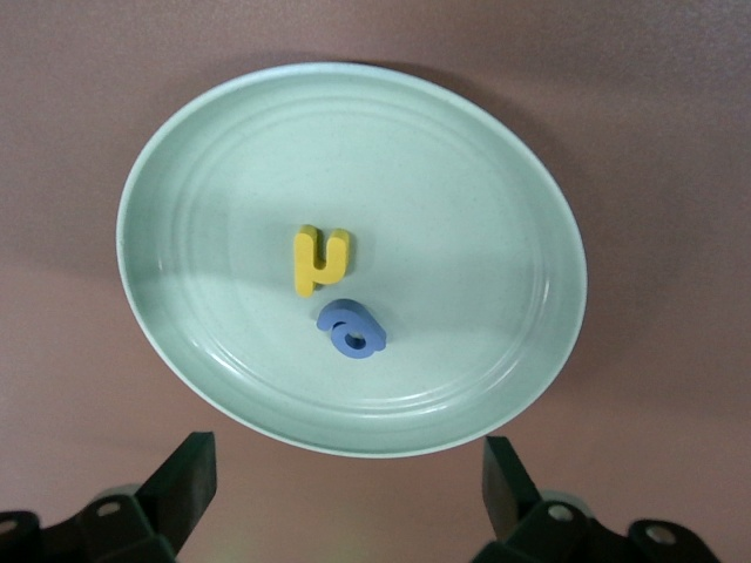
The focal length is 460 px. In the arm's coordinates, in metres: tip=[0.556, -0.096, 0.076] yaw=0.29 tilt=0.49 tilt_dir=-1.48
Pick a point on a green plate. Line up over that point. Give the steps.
Green plate: pixel (471, 175)
Going straight down, the gripper lands at: (372, 337)
Offset right in the picture ≈ 0.041 m
Offset up in the picture ≈ 0.082 m
Picture right, in the arm's axes = (cos(yaw), sin(yaw)) = (cos(0.29), sin(0.29)) = (0.958, 0.286)
Picture up, in the arm's axes = (-sin(yaw), cos(yaw)) = (-0.286, 0.958)
Move = offset right × picture right + offset up × picture up = 0.041 × (0.958, 0.286) + 0.082 × (-0.286, 0.958) = (0.016, 0.090) m
New position = tip + move = (0.556, -0.096) + (0.016, 0.090) = (0.572, -0.006) m
Distance to move = √(0.016² + 0.090²) = 0.091 m
Lined up before moving (within 0.02 m)? 0.091 ≥ 0.02, so no
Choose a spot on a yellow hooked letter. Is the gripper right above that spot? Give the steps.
Yellow hooked letter: pixel (318, 260)
Going straight down, the gripper lands at: (372, 337)
Offset right in the picture ≈ -0.023 m
Offset up in the picture ≈ 0.040 m
Picture right, in the arm's axes = (cos(yaw), sin(yaw)) = (cos(0.29), sin(0.29)) = (0.958, 0.286)
Picture up, in the arm's axes = (-sin(yaw), cos(yaw)) = (-0.286, 0.958)
Move = offset right × picture right + offset up × picture up = -0.023 × (0.958, 0.286) + 0.040 × (-0.286, 0.958) = (-0.033, 0.032) m
New position = tip + move = (0.556, -0.096) + (-0.033, 0.032) = (0.523, -0.064) m
Distance to move = √((-0.033)² + 0.032²) = 0.046 m
Lined up (within 0.02 m)? 0.046 ≥ 0.02, so no
